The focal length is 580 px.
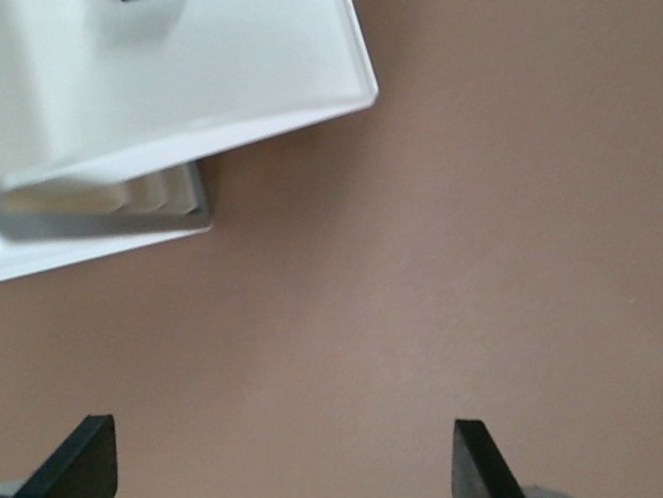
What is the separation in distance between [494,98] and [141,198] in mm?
269

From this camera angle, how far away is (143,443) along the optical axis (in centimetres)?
47.8

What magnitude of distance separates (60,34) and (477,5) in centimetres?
30.7

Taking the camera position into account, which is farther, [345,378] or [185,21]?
[345,378]

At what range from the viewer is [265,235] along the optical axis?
45.9 cm

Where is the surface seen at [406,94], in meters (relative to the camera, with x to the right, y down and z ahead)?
(0.058, -0.120, 0.442)

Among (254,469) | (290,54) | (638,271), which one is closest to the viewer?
(290,54)

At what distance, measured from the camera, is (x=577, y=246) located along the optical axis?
439 mm

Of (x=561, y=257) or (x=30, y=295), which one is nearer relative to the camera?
(x=561, y=257)

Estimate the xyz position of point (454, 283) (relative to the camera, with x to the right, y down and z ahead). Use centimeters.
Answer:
(9.5, 2.6, 44.9)

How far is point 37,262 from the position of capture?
1.141ft

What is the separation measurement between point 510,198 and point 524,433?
0.600ft

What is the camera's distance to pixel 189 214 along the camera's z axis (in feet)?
1.395

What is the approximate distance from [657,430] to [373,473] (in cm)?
22.1

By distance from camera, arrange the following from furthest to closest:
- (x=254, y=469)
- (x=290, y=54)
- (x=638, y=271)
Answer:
(x=254, y=469)
(x=638, y=271)
(x=290, y=54)

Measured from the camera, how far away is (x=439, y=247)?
448mm

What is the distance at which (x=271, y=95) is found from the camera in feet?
0.840

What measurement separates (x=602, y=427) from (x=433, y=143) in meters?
0.255

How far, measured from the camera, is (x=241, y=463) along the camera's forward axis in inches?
18.61

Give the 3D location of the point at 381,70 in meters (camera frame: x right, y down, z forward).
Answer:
(0.039, -0.139, 0.442)

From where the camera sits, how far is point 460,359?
1.486 ft

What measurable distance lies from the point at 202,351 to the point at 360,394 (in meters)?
0.131

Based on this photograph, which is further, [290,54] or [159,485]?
[159,485]
